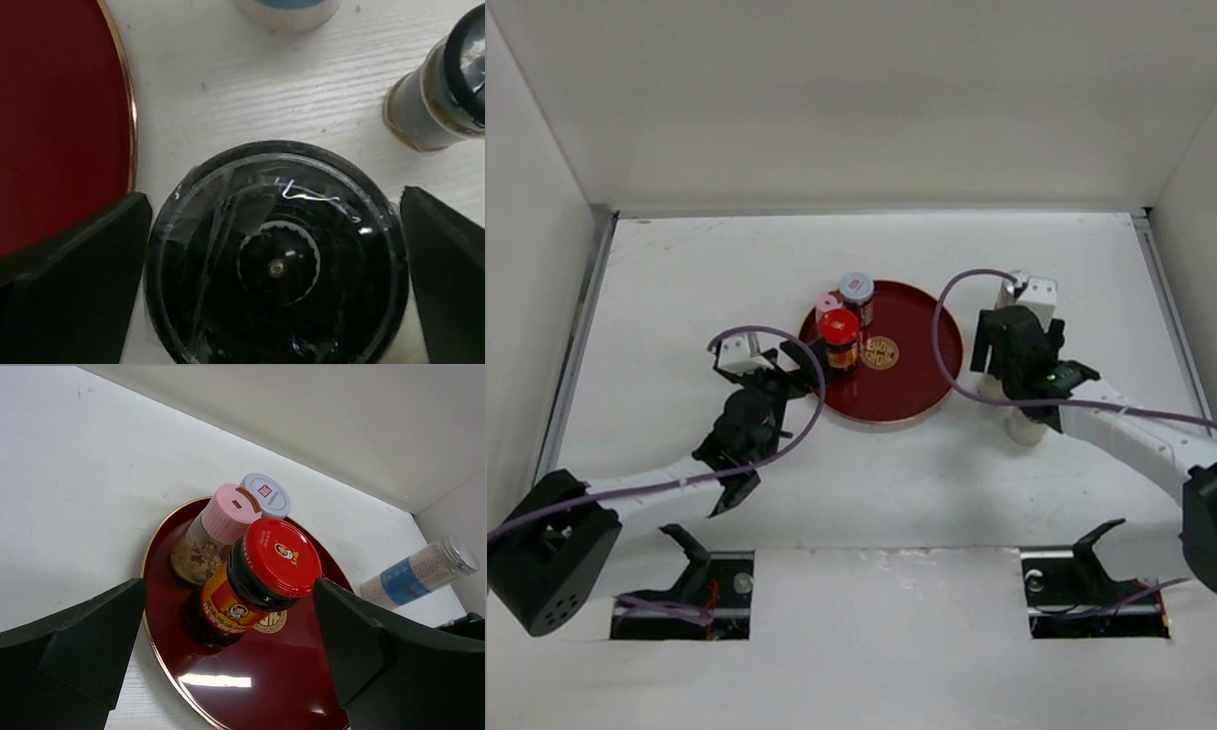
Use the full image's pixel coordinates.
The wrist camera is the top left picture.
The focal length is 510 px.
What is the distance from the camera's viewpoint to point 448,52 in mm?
147

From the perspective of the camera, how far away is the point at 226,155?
0.410 ft

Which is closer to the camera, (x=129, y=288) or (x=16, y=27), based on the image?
(x=129, y=288)

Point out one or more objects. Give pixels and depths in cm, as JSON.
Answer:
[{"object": "black-topped grinder", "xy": [276, 274], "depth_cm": 11.9}]

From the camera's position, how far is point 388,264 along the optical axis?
0.391 feet

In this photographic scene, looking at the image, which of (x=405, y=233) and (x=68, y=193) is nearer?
(x=405, y=233)

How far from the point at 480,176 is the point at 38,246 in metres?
0.211

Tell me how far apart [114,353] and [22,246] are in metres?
0.152

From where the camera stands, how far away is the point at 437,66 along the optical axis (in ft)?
0.512

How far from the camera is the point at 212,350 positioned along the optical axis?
122 millimetres

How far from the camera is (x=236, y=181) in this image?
0.398ft

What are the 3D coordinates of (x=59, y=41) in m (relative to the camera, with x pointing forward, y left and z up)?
(0.256, 0.091, 0.070)

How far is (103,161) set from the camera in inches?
9.98

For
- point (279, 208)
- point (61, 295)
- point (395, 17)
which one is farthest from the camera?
point (395, 17)

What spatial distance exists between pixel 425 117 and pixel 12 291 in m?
0.153

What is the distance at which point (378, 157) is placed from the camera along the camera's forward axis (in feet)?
0.814

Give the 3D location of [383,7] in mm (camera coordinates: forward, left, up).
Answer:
(248, -72, 90)

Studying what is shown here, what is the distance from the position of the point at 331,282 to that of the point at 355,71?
0.156 meters
